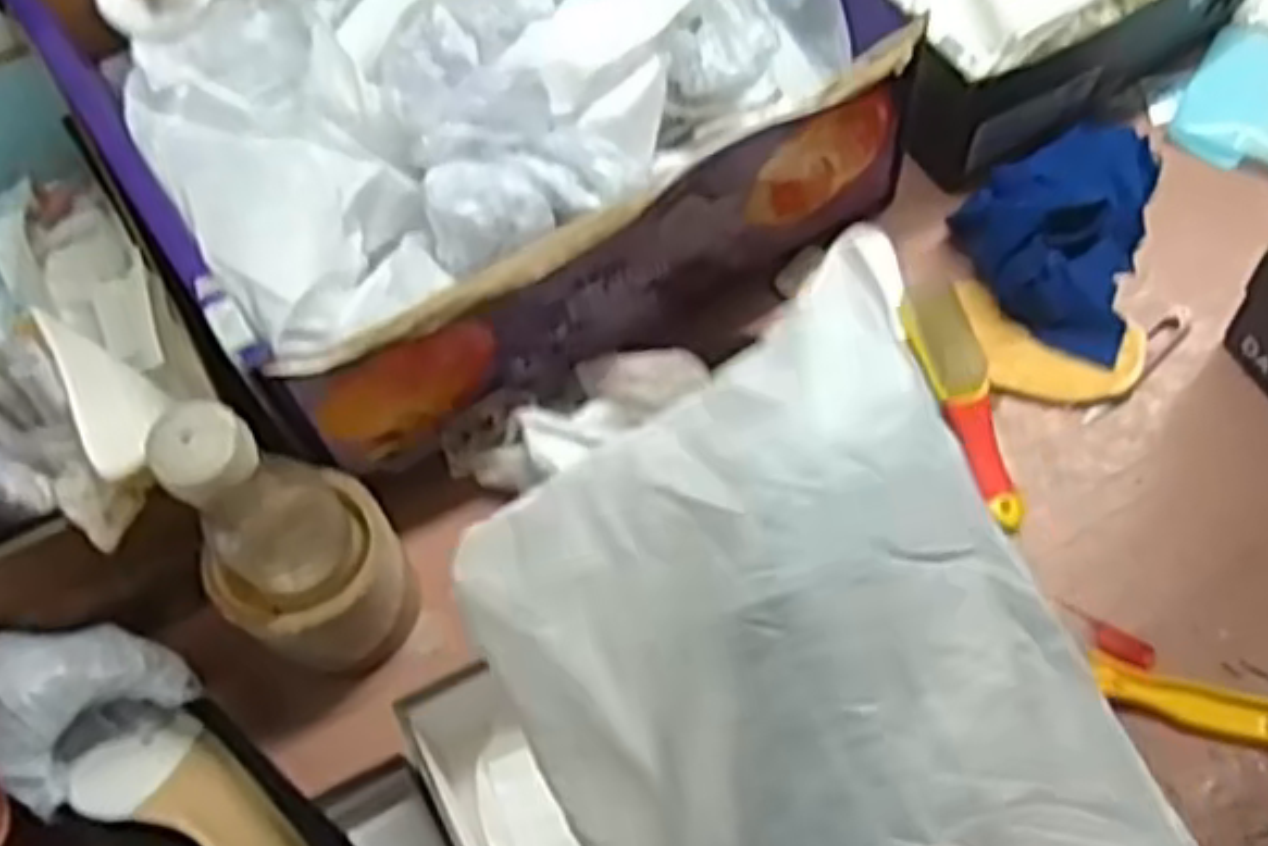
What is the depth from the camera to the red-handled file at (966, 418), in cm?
73.9
